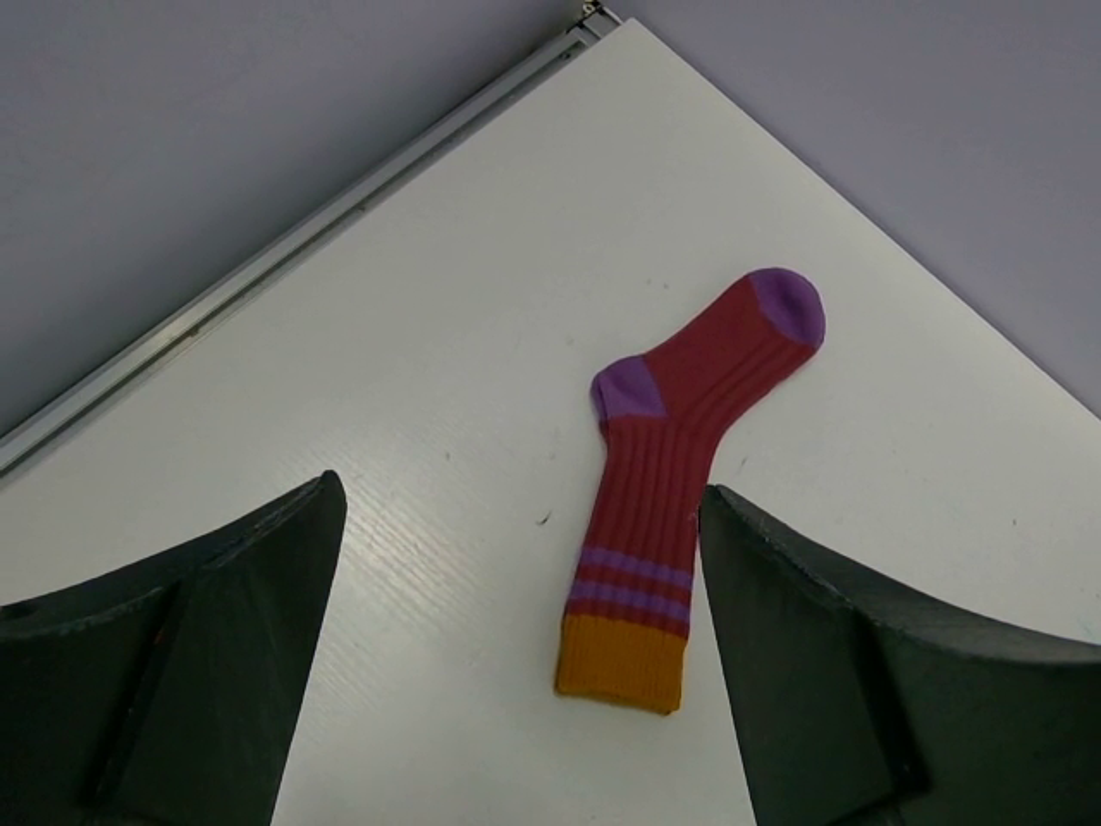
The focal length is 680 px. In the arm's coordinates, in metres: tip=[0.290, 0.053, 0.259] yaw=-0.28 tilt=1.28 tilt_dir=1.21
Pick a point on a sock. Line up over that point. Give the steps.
Sock: pixel (666, 403)
Where the gripper would land: (409, 610)
Offset right in the picture ≈ 0.153 m
Offset up in the picture ≈ 0.138 m
Picture right, in the arm's axes = (cos(yaw), sin(yaw)) = (cos(-0.28), sin(-0.28)) = (0.961, -0.276)
Picture up, in the arm's axes = (-sin(yaw), cos(yaw)) = (0.276, 0.961)
Move = offset right × picture right + offset up × picture up = 0.153 × (0.961, -0.276) + 0.138 × (0.276, 0.961) = (0.185, 0.090) m
Target = tip + move = (0.290, 0.053) + (0.185, 0.090) = (0.475, 0.143) m
Distance to move = √(0.185² + 0.090²) = 0.206 m
Lined up to begin with (within 0.02 m)? 0.206 ≥ 0.02, so no
